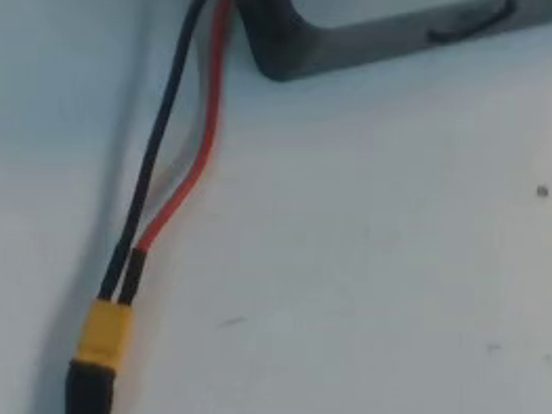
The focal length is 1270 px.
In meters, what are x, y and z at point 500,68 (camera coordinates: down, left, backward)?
(-0.037, -0.061, -0.347)

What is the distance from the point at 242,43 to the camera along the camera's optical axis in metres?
0.332

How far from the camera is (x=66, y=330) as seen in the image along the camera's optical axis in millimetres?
296

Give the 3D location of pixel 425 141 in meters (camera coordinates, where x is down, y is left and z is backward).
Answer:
(-0.017, -0.039, -0.335)

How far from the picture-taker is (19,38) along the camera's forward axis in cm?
31.7

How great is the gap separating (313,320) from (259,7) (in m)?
0.077

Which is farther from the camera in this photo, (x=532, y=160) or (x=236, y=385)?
(x=532, y=160)

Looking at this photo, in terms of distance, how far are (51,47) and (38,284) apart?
6.1cm

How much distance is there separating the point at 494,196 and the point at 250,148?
0.216ft

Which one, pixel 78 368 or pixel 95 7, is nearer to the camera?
pixel 78 368

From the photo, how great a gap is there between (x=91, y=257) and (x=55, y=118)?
3.6cm

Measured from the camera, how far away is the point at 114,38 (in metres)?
0.323

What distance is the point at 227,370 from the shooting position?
0.301 metres

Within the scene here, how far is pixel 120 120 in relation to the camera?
0.316m

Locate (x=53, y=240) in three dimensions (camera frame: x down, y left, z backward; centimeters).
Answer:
(0.8, 5.3, -30.2)

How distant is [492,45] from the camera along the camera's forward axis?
13.71 inches

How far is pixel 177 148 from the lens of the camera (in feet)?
1.043

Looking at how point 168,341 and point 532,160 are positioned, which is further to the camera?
point 532,160

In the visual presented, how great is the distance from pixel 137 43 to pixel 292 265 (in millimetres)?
68

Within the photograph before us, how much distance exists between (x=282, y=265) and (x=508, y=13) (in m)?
0.087

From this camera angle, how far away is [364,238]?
322mm
